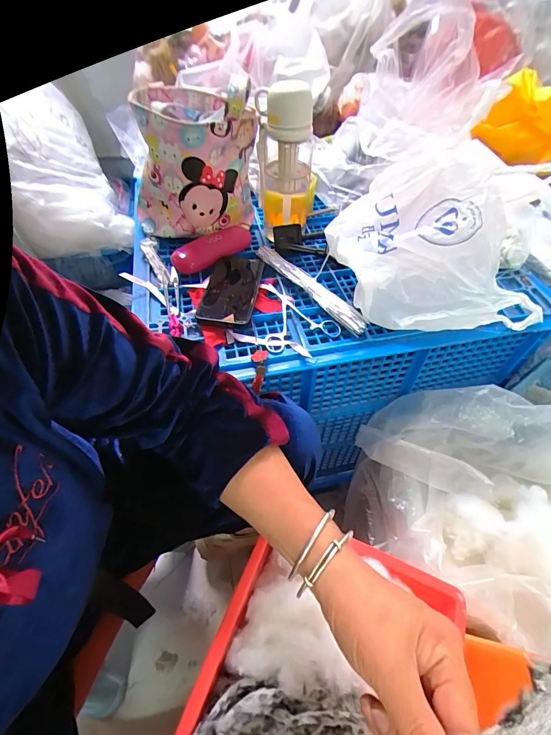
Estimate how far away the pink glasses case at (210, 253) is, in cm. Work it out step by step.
Opposite edges: (174, 267), (248, 230)
Actual size ≈ 14.3 cm
Apparent size = sqrt((248 - 174)^2 + (267 - 230)^2) = 83 px
Focal length ≈ 350 px
Depth = focal length * actual size / apparent size = 350 * 14.3 / 83 = 60.3 cm
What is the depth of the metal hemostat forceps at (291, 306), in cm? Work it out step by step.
Opposite edges: (260, 287), (339, 335)
Actual size ≈ 14.1 cm
Apparent size = sqrt((339 - 260)^2 + (335 - 287)^2) = 92 px
Depth = focal length * actual size / apparent size = 350 * 14.1 / 92 = 53.6 cm
